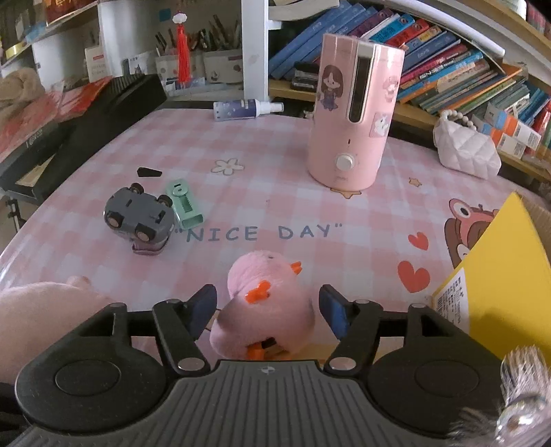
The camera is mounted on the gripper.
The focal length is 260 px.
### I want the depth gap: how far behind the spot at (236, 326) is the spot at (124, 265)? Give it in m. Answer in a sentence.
From the viewpoint, the spot at (124, 265) is farther than the spot at (236, 326) by approximately 0.095 m.

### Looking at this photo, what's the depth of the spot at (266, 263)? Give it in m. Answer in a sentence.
Measured from the camera, the spot at (266, 263) is 0.123 m away.

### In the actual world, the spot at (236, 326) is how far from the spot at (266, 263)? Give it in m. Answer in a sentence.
The 3D distance between the spot at (236, 326) and the spot at (266, 263) comes to 0.034 m.

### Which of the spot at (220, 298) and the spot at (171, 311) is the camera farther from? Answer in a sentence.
In this photo, of the spot at (220, 298) and the spot at (171, 311), the more distant one is the spot at (220, 298).

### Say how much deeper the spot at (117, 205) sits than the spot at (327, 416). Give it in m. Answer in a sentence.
Behind the spot at (327, 416), at a greater camera distance, sits the spot at (117, 205), by 0.145 m.

